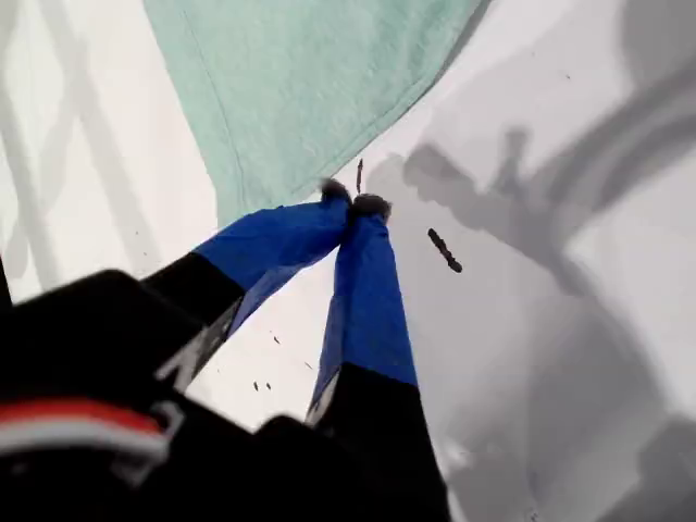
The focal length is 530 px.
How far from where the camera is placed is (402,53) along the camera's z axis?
0.076 meters

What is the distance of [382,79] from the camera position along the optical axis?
3.09 inches

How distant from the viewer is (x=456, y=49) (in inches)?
2.91

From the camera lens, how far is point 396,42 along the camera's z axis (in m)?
0.076

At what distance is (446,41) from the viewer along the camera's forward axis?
0.240ft

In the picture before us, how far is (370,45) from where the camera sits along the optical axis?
0.077m

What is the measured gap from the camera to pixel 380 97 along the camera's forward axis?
0.080 m

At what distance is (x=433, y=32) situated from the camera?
7.4cm

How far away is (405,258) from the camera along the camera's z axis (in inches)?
3.33
